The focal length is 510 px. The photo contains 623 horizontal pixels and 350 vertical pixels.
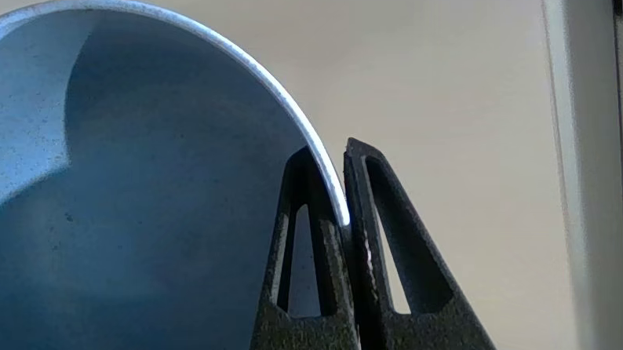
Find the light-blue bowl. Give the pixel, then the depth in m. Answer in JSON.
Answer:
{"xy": [56, 237], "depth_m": 0.168}

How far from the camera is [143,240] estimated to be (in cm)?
17.5

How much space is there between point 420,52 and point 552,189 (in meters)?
0.090

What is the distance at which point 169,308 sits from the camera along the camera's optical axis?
17.5 cm

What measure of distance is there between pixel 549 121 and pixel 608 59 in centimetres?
3.3

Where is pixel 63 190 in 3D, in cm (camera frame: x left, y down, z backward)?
(8.3, 0.5, -16.7)

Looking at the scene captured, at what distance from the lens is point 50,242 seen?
16.7 cm

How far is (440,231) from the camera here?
0.851 feet

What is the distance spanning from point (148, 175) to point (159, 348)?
0.195ft

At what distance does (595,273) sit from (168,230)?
0.209m

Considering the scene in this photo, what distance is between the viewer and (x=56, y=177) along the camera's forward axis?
16.5 cm

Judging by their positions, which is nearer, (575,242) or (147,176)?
(147,176)

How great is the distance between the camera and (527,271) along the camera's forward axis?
26.1cm

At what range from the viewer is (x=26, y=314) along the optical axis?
0.162m

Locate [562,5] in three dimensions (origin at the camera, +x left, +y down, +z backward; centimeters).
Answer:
(-10.0, -6.7, -20.6)

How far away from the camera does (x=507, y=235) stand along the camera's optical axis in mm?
254

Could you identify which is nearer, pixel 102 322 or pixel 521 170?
pixel 102 322
